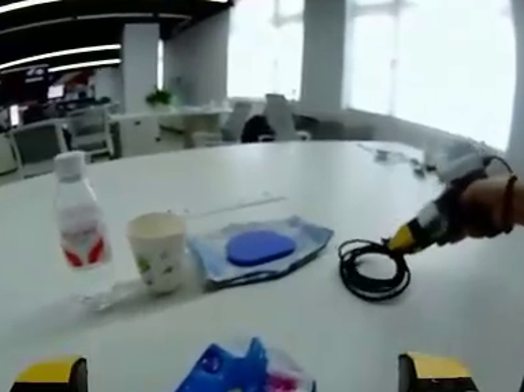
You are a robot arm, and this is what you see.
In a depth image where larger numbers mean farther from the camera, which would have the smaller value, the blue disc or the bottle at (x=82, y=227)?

the bottle

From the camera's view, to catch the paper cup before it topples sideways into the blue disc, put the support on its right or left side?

right

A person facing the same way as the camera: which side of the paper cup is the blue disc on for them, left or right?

right

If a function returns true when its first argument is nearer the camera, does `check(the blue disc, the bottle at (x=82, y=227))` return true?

no

